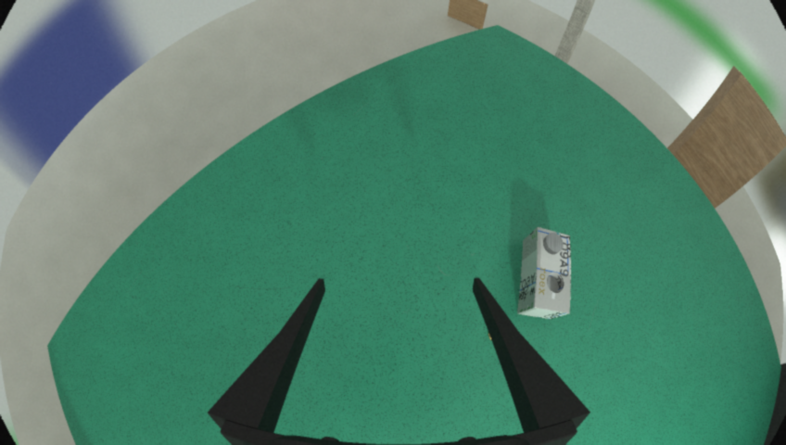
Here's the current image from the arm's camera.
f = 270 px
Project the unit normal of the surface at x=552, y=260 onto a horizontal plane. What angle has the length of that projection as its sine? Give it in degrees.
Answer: 0°.
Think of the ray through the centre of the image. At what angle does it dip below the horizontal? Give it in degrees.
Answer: 63°.
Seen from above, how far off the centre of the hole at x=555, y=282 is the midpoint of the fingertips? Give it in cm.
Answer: 13.7 centimeters.
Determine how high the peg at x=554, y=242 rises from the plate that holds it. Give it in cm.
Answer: 0.6 centimeters.
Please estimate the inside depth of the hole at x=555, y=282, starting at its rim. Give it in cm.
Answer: 0.9 centimeters.
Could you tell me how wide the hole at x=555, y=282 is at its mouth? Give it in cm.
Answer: 1.9 centimeters.
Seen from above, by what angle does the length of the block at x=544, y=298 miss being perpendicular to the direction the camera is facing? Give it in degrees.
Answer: 76°.
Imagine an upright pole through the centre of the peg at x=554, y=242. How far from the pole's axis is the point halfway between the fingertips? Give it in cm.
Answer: 14.7 centimeters.
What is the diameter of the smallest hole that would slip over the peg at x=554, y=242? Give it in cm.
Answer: 1.9 centimeters.
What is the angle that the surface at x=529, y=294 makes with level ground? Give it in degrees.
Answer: 90°.
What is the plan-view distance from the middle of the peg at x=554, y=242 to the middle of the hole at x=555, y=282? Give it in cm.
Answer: 3.5 centimeters.
